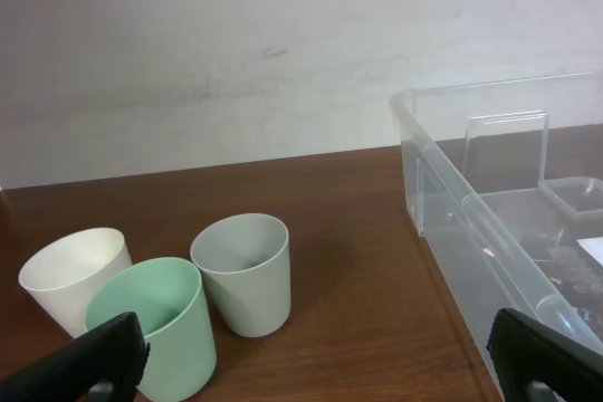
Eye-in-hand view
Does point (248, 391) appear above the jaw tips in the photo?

no

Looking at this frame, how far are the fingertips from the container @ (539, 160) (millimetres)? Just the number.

442

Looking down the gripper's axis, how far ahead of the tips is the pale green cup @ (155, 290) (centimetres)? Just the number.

15.1

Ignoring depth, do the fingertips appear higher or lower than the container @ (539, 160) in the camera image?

lower

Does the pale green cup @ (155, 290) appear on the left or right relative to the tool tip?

left

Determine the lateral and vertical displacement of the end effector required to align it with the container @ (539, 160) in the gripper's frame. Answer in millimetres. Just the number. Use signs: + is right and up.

(265, -75)

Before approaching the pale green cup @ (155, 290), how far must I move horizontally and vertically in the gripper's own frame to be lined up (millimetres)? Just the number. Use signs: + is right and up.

(-130, -114)

